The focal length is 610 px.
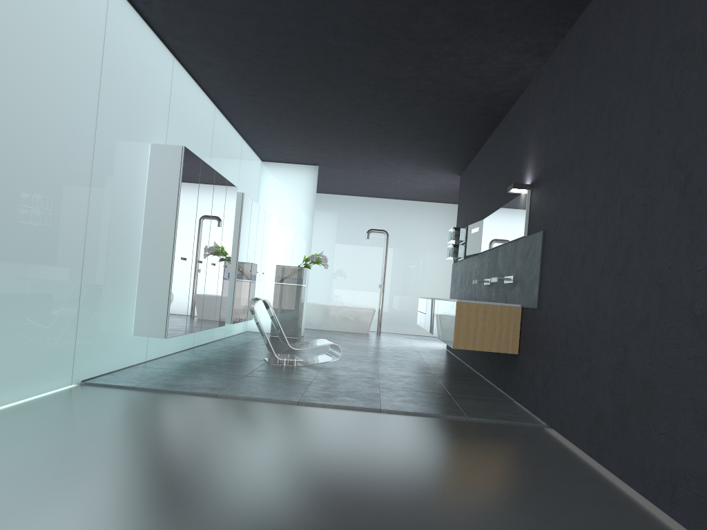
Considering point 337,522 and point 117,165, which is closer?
point 337,522

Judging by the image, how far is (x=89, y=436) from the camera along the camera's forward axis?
4.00m

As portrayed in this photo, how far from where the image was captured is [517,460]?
14.2 ft

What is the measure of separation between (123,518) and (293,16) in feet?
16.7

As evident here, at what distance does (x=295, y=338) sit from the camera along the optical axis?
41.4 feet

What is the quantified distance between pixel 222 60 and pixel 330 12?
6.89ft

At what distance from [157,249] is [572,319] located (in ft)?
14.9

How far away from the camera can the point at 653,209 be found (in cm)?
381

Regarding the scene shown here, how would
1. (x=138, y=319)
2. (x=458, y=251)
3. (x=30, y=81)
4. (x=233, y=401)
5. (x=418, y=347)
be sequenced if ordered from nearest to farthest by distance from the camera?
(x=30, y=81)
(x=233, y=401)
(x=138, y=319)
(x=458, y=251)
(x=418, y=347)

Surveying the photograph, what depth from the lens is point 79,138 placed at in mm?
5380

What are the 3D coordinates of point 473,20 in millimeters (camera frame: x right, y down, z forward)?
(1165, -2497, 5921)

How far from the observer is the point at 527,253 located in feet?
22.4

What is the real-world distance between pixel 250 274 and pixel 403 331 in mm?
6824

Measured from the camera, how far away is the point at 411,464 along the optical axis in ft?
13.1

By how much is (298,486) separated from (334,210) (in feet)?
46.8

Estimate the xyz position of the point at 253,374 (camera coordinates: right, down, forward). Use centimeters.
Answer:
(-118, 113, 721)

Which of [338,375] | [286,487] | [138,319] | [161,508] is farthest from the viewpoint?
[338,375]

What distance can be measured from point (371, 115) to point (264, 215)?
3702 mm

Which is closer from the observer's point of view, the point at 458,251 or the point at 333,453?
the point at 333,453

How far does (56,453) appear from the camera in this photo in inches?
141

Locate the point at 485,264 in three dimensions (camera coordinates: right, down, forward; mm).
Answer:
(2013, -210, 9370)

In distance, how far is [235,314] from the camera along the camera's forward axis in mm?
10353

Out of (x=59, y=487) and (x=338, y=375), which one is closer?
(x=59, y=487)
